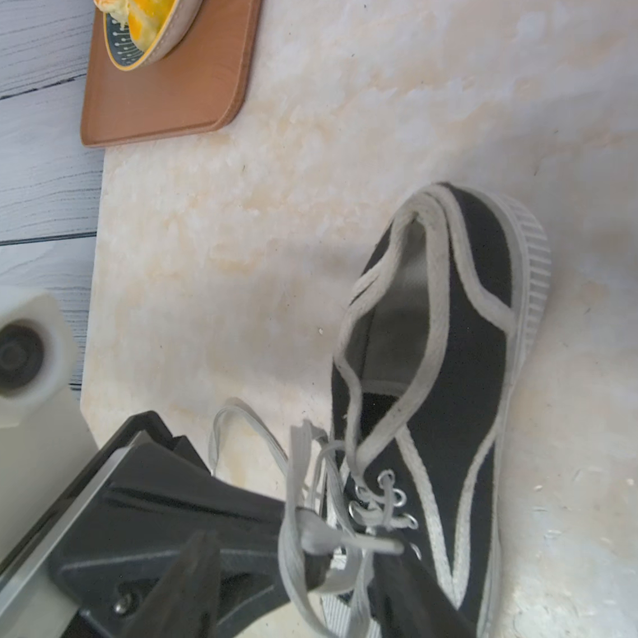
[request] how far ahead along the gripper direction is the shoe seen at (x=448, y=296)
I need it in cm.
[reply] Around 6cm forward.
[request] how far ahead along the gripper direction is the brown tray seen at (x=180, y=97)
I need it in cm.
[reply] Around 37cm forward.
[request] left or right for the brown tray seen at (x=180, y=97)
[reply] Left, I think.
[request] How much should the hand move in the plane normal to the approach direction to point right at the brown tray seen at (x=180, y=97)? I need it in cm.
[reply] Move the gripper 12cm left and 11cm up.
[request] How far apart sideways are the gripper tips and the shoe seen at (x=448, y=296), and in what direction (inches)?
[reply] 2in right.
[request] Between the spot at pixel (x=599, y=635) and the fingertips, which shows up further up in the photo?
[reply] In the photo, the fingertips appear further up.
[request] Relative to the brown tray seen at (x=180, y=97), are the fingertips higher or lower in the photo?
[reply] The fingertips are lower in the photo.
